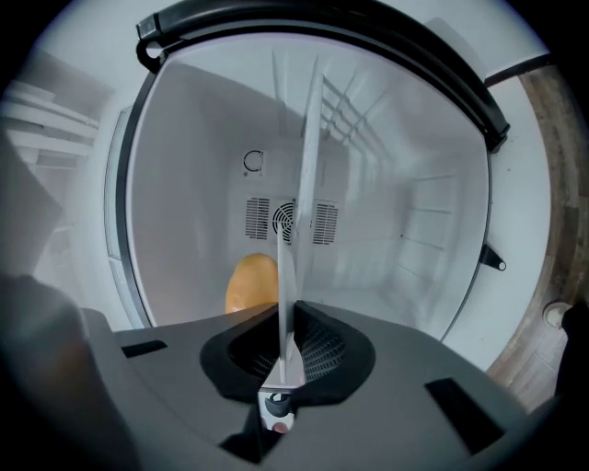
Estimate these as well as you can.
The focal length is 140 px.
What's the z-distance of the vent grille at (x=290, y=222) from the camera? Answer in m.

around 0.282m

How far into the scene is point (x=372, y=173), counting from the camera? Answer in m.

around 0.273m

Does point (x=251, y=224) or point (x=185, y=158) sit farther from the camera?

point (x=251, y=224)

